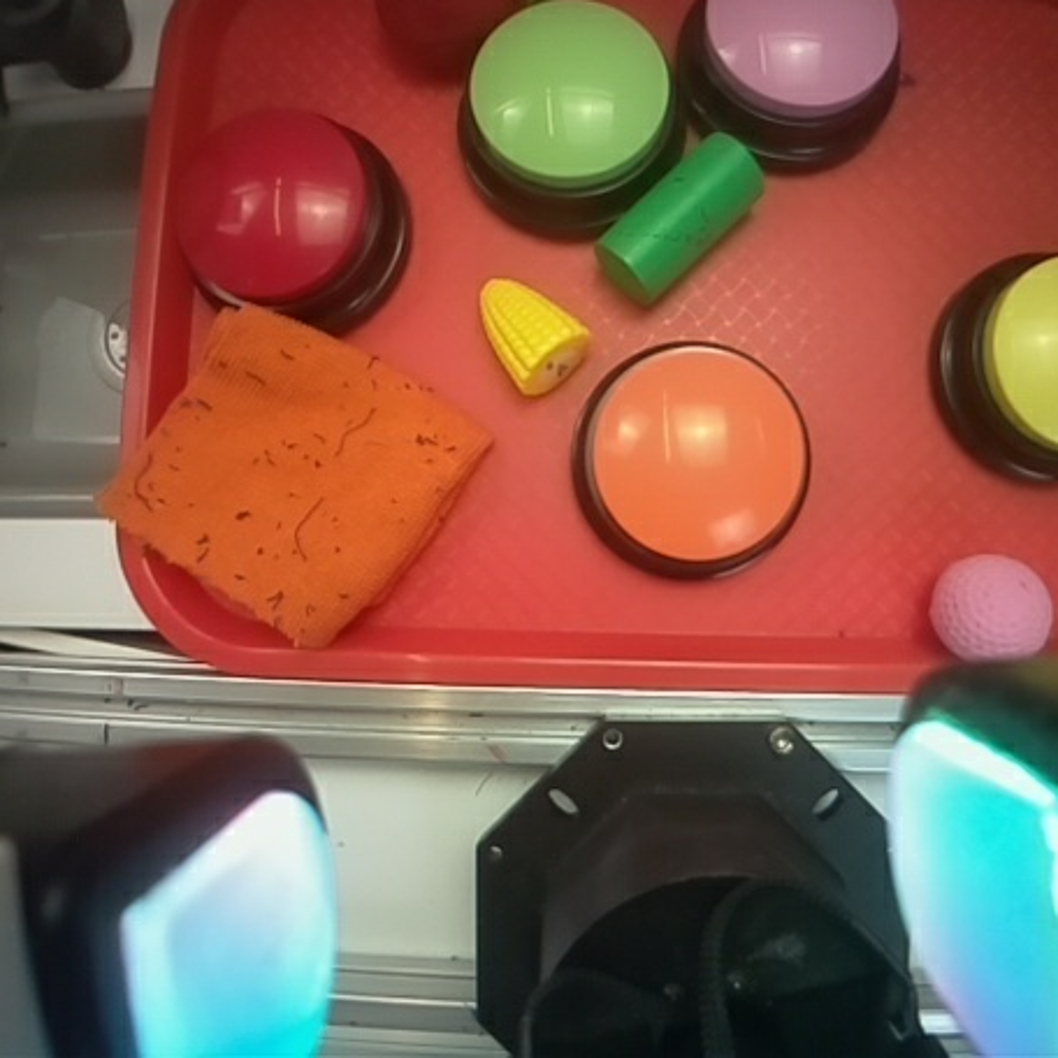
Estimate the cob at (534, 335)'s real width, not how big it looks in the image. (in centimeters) Best guess: 2.8 centimeters.
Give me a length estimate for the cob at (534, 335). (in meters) About 0.043 meters, I think.
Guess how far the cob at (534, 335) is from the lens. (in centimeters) The camera is 25.9 centimeters from the cob at (534, 335).
